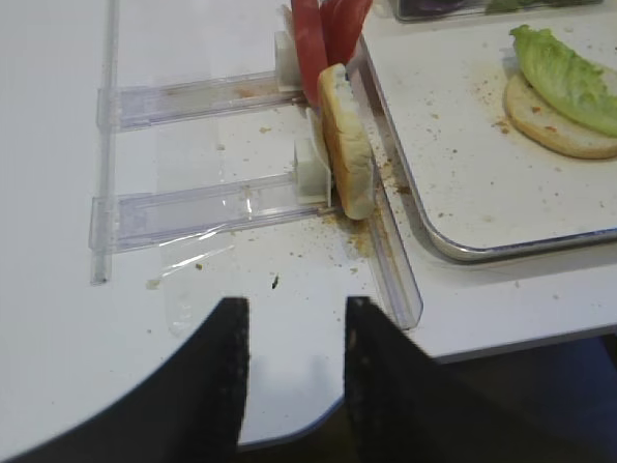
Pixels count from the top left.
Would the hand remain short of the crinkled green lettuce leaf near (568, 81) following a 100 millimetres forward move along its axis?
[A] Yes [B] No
[A]
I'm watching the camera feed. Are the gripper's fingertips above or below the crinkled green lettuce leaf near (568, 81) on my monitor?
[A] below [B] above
[A]
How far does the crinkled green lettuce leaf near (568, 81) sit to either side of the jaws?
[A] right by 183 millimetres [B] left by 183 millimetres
[A]
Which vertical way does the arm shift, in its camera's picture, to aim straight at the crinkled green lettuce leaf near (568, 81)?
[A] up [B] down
[A]
